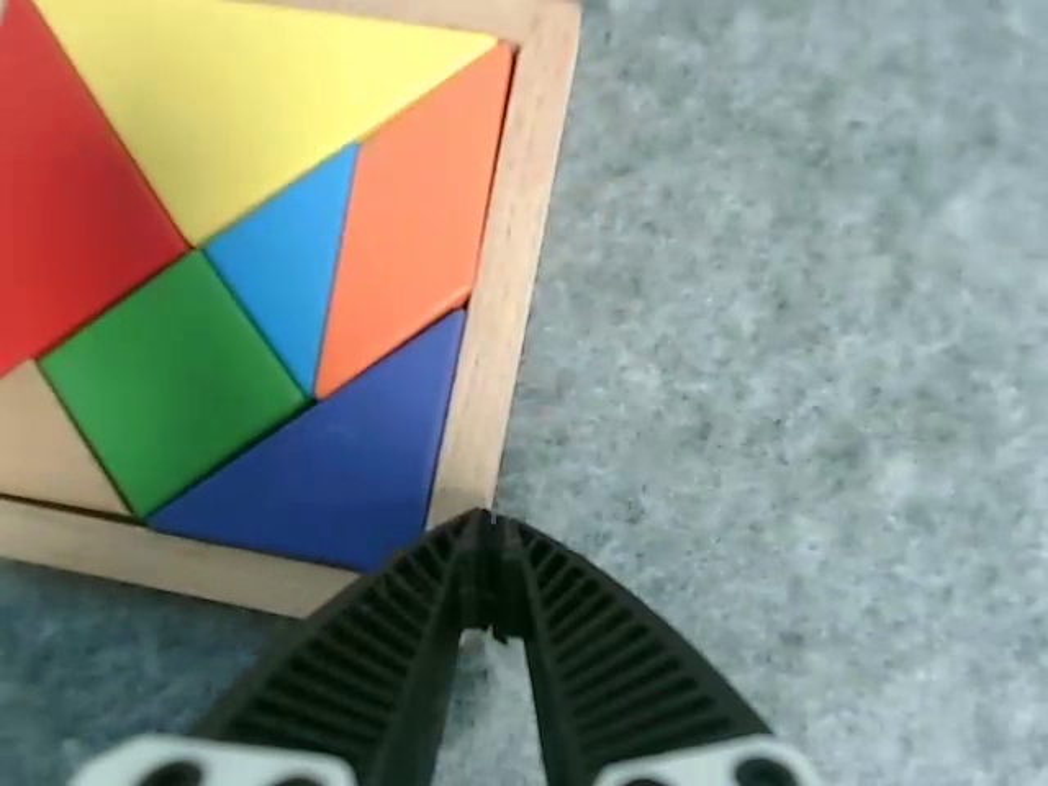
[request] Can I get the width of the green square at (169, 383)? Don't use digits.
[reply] Four centimetres
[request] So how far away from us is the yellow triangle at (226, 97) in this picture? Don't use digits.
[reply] Fourteen centimetres
